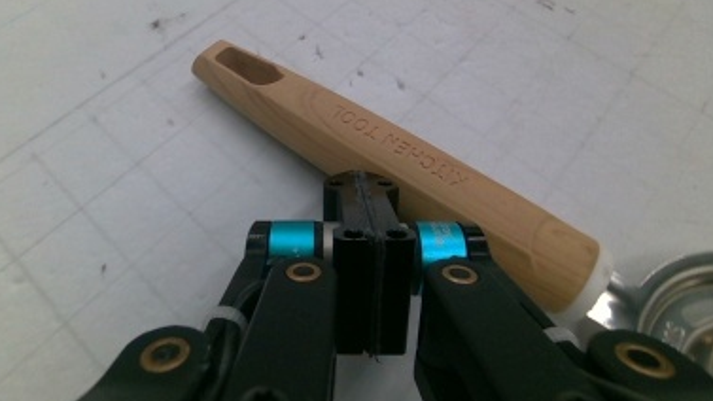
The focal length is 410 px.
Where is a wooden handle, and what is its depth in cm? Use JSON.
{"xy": [341, 137], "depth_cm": 9.8}
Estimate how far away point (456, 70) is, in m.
0.141
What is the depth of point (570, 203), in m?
0.119
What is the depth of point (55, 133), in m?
0.125
